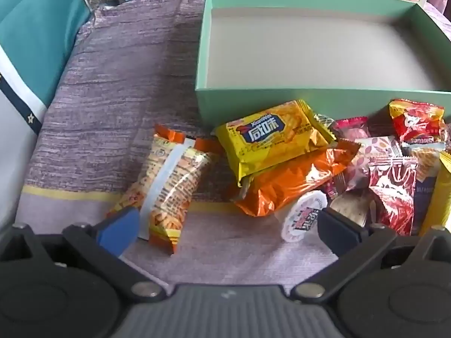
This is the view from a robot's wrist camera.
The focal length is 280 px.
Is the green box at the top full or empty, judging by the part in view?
Empty
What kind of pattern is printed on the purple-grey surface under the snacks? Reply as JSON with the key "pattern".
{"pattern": "wood grain"}
Please tell me the depth of the orange noodle snack packet located at x=165, y=186 as seen from the camera. [inches] Tell me briefly.
That's 8.5 inches.
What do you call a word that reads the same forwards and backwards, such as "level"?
It is called a palindrome.
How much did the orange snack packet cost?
Can't tell from the photo
Need the yellow cracker packet located at x=277, y=137's length. [inches] Tell me briefly.
About 3.2 inches, I think.
